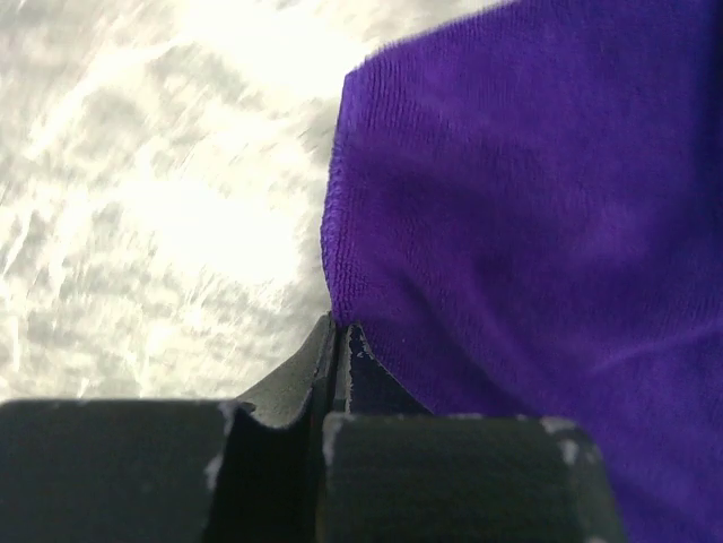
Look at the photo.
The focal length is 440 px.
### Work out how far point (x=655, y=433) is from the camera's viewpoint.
~15.8 centimeters

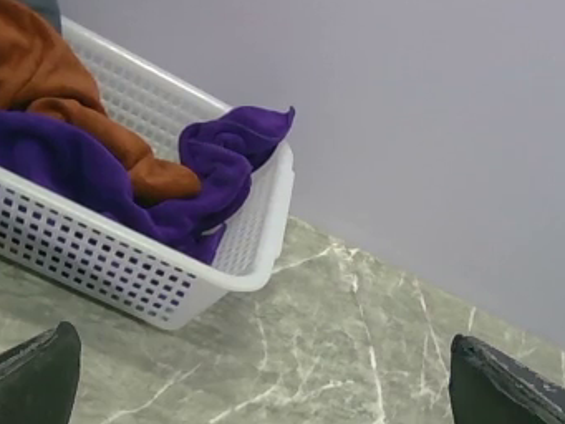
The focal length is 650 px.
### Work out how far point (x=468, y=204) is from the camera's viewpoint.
~76.2 centimeters

